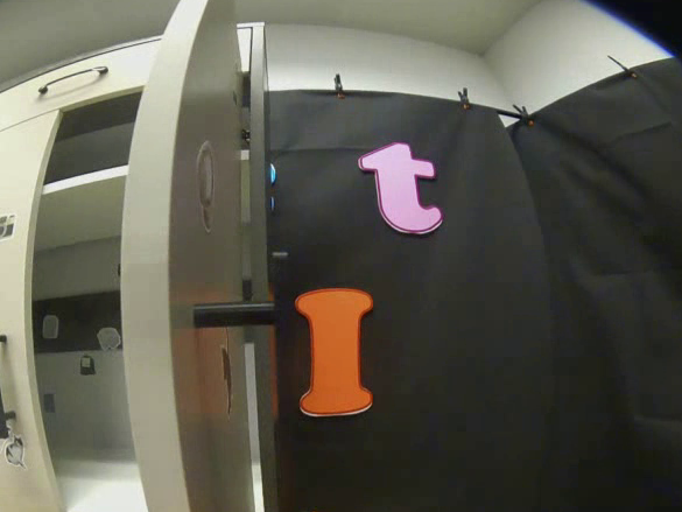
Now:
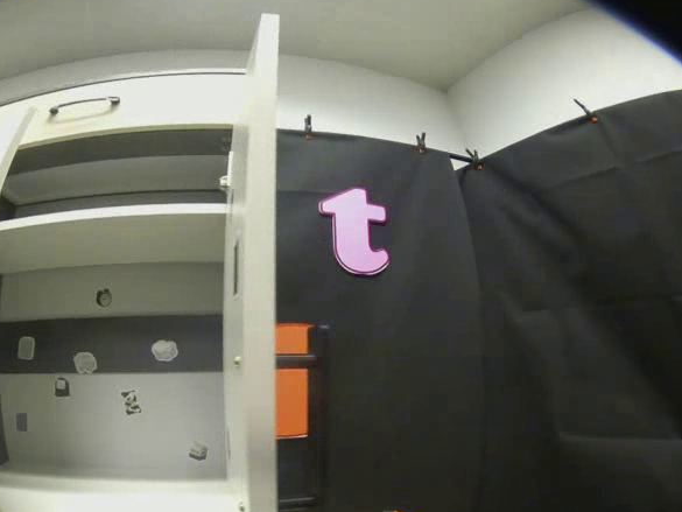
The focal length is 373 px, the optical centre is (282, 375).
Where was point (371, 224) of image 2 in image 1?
[418, 180]
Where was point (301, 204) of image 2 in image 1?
[339, 161]
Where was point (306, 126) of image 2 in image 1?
[336, 85]
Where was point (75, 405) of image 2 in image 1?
[101, 383]
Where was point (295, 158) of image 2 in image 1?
[328, 116]
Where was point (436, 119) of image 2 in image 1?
[477, 80]
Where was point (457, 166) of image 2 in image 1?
[507, 122]
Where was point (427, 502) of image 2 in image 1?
[488, 488]
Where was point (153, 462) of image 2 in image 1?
hidden
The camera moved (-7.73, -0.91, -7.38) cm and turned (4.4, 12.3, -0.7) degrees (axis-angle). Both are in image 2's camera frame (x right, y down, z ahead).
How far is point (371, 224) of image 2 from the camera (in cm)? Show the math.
Match in image 1: (418, 180)
Lens distortion: too large to triangulate
Estimated depth: about 93.6 cm
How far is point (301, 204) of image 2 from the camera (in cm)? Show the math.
Match in image 1: (339, 161)
Lens distortion: too large to triangulate
Estimated depth: about 89.1 cm
